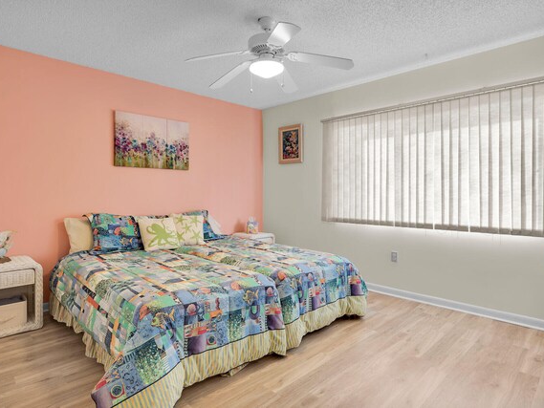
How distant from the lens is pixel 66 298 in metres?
2.68

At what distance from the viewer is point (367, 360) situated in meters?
2.35

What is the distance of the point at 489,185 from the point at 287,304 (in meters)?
2.15

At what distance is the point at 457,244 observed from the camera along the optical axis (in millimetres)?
3329

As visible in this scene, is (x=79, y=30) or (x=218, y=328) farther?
(x=79, y=30)

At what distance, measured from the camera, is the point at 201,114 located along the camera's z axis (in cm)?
443

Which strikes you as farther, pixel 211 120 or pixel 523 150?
pixel 211 120

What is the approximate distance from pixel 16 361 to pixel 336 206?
11.3 ft

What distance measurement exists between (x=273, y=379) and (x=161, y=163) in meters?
2.81

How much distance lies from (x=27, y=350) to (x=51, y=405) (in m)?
0.87

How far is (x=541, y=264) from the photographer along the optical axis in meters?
2.87

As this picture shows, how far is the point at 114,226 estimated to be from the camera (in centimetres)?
331

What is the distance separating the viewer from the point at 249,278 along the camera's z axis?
239 centimetres

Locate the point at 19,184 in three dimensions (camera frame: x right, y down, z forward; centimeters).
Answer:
(-232, -18, 302)

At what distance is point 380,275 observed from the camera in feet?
12.8

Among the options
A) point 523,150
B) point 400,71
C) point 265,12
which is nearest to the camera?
point 265,12

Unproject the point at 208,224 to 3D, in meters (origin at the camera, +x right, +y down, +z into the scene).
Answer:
(-0.77, 0.24, 4.08)

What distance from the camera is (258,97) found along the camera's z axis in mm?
4559

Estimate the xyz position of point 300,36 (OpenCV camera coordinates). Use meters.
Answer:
(0.23, -1.37, 2.77)

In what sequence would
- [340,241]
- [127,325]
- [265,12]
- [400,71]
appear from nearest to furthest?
[127,325] < [265,12] < [400,71] < [340,241]

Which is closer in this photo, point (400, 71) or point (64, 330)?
point (64, 330)

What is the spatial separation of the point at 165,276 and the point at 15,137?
2035 millimetres

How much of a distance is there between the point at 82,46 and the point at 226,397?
3026 millimetres
